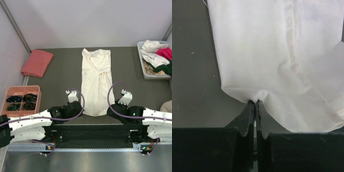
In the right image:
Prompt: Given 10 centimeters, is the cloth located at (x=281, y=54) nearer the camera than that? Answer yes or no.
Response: No

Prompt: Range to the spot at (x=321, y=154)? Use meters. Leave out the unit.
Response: 0.030

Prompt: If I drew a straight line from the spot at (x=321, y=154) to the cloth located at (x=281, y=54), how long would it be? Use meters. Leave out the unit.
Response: 0.219

